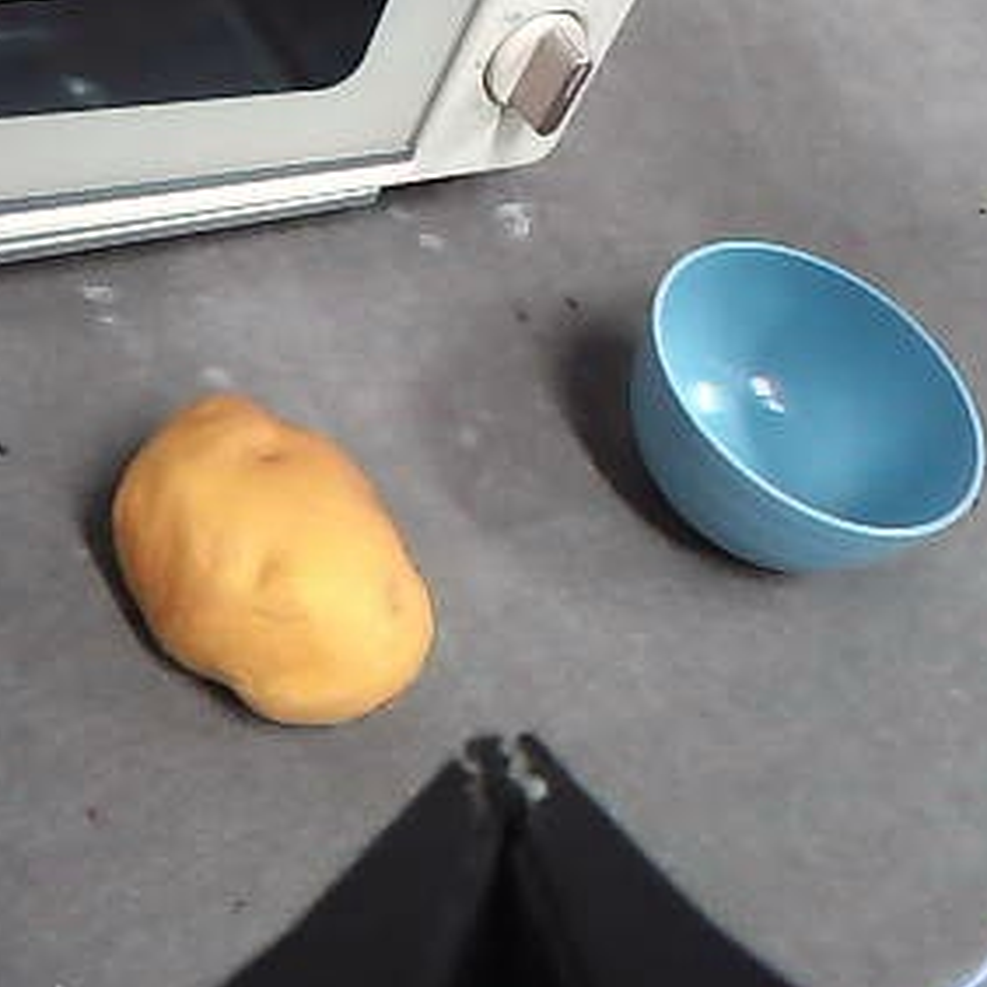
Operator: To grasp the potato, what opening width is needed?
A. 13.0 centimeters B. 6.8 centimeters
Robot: B.
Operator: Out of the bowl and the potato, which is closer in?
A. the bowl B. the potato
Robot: B.
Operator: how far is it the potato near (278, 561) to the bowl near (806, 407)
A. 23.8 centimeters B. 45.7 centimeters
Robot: A.
